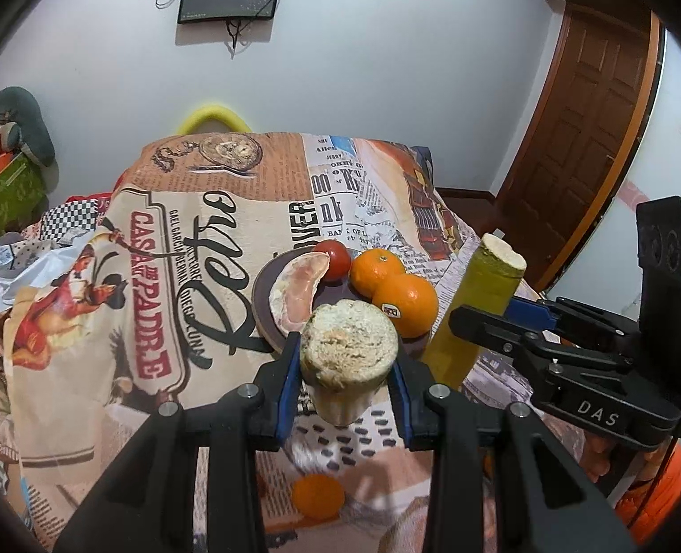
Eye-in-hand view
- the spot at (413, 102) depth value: 1250 millimetres.
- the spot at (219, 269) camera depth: 302 millimetres.
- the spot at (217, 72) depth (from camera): 831 millimetres.
